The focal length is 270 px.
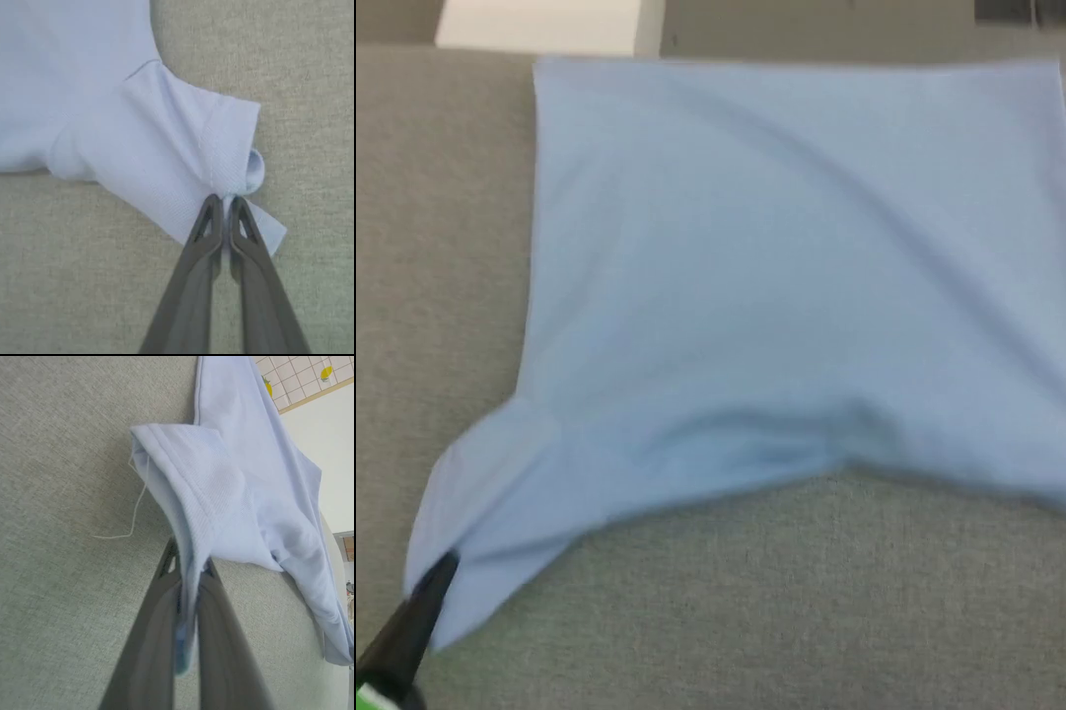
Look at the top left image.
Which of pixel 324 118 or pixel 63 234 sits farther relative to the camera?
pixel 63 234

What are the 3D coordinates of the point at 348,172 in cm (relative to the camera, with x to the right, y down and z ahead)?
(8.3, -0.2, 12.1)

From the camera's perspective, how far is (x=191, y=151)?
0.112 m

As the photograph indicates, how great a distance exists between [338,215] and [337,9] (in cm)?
12.3

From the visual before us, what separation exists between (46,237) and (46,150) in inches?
2.07

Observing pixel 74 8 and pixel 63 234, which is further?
pixel 74 8

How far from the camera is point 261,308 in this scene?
2.32 inches

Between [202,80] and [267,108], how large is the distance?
0.043 meters

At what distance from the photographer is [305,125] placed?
0.133 metres

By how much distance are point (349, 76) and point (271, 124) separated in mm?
49

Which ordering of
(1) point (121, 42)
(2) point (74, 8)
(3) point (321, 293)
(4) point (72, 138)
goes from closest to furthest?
(3) point (321, 293) < (4) point (72, 138) < (1) point (121, 42) < (2) point (74, 8)

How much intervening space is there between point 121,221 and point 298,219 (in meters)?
0.094

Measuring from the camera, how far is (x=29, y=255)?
0.169m

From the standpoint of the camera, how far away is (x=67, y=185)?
6.73 inches

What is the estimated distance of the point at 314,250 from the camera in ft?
0.391

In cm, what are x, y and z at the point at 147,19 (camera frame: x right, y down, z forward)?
(-1.8, -9.8, 17.0)

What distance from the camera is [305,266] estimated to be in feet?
0.391

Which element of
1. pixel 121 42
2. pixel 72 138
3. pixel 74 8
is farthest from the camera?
pixel 74 8

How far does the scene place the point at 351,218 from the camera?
11.7 cm

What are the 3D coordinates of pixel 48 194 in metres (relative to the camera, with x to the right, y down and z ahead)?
(-0.077, 0.011, 0.174)

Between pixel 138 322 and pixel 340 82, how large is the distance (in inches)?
6.49

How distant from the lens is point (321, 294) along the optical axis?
0.376 feet

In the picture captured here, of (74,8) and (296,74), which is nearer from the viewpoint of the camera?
(296,74)
